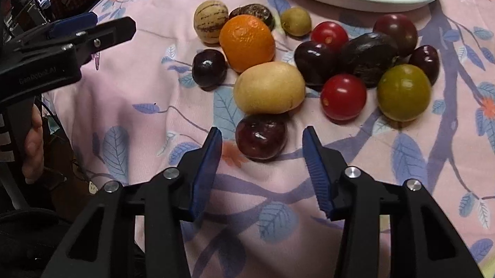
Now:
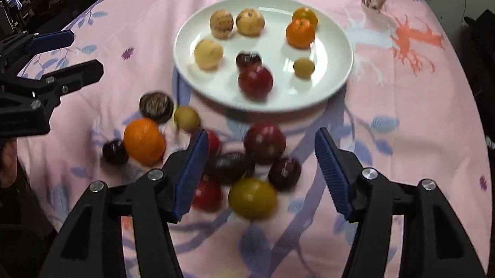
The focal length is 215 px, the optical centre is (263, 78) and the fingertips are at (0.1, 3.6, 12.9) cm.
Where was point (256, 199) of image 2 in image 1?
[415, 86]
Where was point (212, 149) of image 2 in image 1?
[342, 40]
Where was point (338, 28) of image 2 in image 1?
out of view
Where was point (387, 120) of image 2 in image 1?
[484, 30]
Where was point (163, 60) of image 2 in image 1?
out of view
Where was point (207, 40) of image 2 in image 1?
out of view
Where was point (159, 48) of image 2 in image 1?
out of view
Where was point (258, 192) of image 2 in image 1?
[415, 78]
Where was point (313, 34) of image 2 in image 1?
out of view
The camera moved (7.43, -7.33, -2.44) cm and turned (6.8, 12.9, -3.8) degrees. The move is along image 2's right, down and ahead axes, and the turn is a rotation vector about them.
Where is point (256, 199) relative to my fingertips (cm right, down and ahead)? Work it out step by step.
Same point in image 1: (415, 86)
Lens distortion: too large to triangulate
Depth ~ 15.0 cm
Right of the camera ~ -0.5 cm
Down from the camera ~ 9.6 cm
From the fingertips = (right, down, depth) - fingertips = (-0.5, 9.6, 15.0) - (0.1, 3.6, 12.9) = (-0.6, 6.0, 2.1) cm
Between the fingers? no
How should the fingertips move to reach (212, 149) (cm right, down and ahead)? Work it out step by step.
Same point in image 1: (342, 40)
Lens distortion: too large to triangulate
Depth ~ 19.0 cm
Right of the camera ~ -4.7 cm
Down from the camera ~ 6.7 cm
From the fingertips = (right, down, depth) - fingertips = (-4.7, 6.7, 19.0) - (0.1, 3.6, 12.9) = (-4.8, 3.1, 6.1) cm
Between the fingers? no
